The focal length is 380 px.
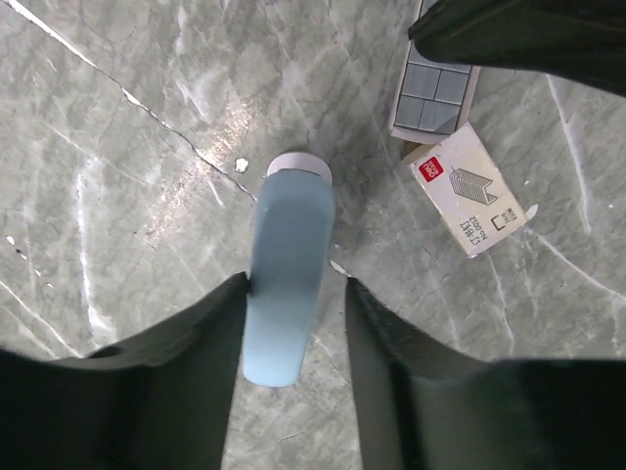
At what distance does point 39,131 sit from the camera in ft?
0.579

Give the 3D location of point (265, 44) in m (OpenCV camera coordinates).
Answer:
(-0.020, -0.082, 0.163)

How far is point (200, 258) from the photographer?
0.197m

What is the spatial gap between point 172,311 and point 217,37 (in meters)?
0.139

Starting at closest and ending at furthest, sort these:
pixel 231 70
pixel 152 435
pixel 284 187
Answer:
1. pixel 152 435
2. pixel 284 187
3. pixel 231 70

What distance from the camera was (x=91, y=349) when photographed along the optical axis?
21.8 cm

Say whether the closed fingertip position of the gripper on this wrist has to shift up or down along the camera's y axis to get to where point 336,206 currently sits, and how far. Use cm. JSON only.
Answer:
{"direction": "up", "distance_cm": 3.3}

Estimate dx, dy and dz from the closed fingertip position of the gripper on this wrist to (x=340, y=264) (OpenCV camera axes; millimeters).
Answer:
(21, -4, 48)

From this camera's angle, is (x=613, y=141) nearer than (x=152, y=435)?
No

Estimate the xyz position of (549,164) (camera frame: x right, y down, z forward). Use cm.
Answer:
(11.2, -3.4, 17.8)

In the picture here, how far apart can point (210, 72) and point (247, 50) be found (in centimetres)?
1.9

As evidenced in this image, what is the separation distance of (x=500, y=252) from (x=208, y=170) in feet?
0.494

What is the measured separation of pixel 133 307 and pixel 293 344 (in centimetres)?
10.2

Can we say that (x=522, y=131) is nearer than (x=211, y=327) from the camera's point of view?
No

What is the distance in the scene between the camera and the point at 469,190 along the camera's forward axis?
0.545 ft

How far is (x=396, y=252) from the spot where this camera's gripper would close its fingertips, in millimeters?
67

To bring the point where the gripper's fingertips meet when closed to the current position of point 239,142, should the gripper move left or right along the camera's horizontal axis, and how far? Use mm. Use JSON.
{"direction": "left", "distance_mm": 28}

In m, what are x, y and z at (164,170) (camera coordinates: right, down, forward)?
(-0.070, -0.032, 0.182)

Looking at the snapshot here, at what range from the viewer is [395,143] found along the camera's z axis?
17.6cm

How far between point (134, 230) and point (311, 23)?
0.128 meters

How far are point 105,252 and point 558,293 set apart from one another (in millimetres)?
239

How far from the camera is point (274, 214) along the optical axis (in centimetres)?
13.7

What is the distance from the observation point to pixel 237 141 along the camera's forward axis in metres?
0.177

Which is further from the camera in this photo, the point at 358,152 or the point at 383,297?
the point at 383,297

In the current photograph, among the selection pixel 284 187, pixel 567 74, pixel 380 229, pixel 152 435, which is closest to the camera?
pixel 152 435

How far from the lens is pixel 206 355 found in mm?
93

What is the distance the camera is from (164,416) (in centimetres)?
6.7
